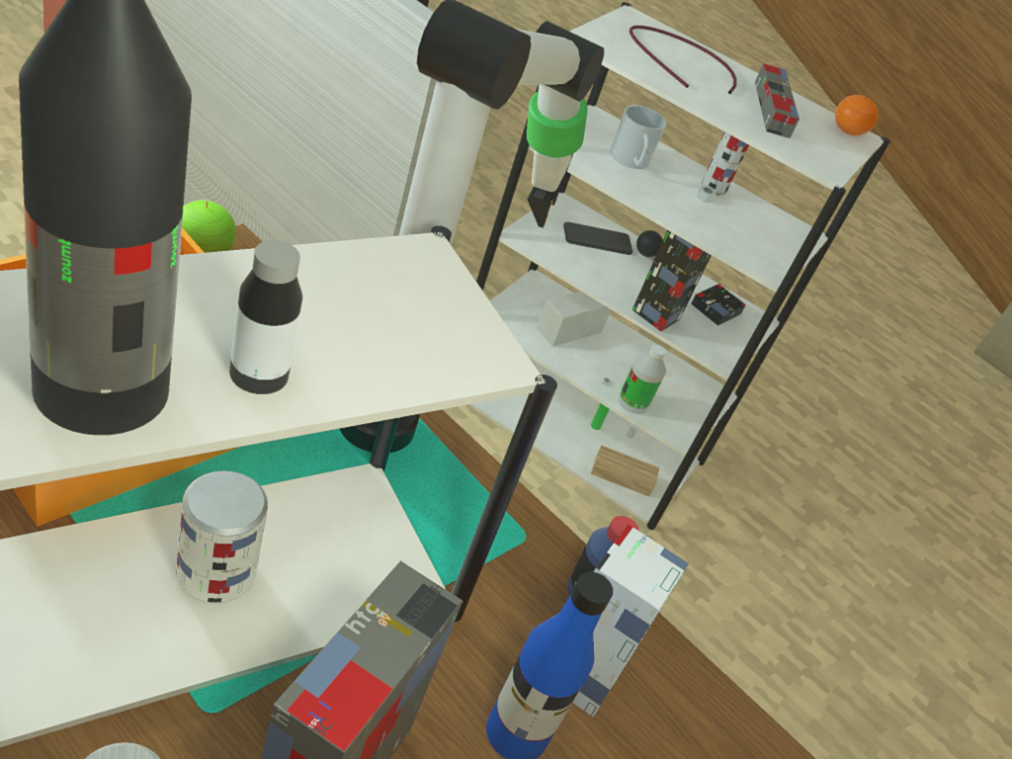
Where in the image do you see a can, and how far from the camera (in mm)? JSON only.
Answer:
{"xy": [220, 536], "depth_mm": 922}

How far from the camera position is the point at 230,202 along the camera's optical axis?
97.71 inches

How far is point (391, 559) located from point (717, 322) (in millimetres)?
1211

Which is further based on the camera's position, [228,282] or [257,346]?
[228,282]

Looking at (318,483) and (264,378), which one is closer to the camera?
(264,378)

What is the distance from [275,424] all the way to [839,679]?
1716 millimetres

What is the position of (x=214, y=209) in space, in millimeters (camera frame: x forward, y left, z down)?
(1326, 364, -213)

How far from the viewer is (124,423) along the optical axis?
698 mm

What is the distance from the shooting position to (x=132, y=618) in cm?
96.0

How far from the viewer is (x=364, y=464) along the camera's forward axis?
1167 millimetres

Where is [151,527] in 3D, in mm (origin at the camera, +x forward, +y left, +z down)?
(1035, 346, 144)

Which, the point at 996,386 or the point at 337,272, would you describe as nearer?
the point at 337,272

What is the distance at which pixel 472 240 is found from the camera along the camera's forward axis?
290.6 cm

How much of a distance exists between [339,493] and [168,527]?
17.9 cm

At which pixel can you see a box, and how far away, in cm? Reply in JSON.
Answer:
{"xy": [367, 675], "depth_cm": 75.9}

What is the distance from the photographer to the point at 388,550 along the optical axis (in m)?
1.09

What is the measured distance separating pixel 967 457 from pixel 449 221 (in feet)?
7.25

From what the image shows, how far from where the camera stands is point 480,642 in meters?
1.05

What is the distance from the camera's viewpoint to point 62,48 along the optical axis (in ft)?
1.76
